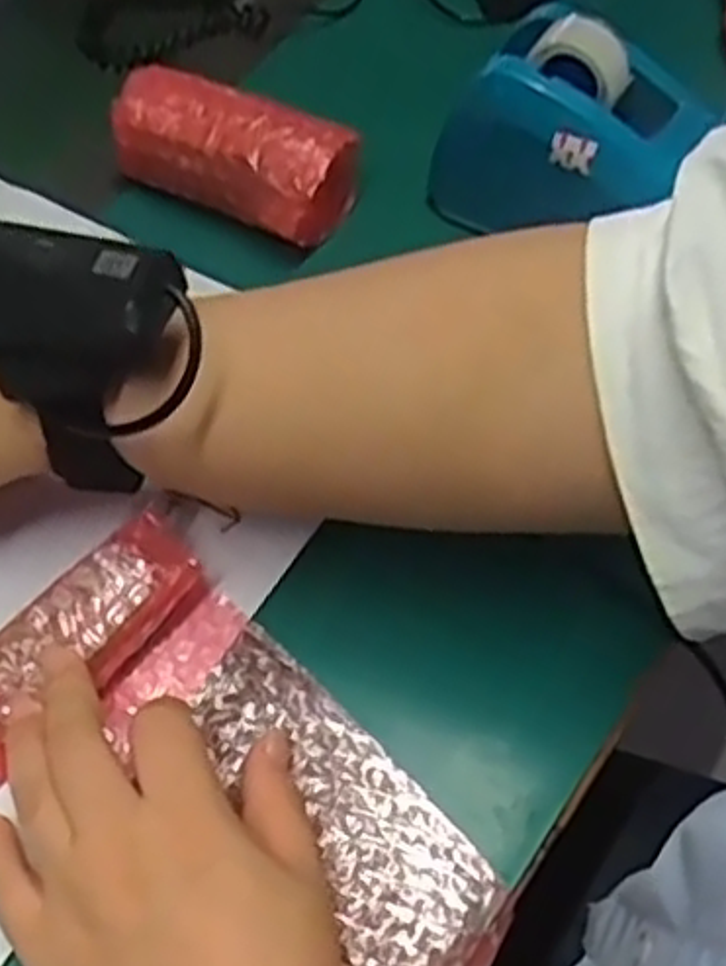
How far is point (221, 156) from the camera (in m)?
0.455
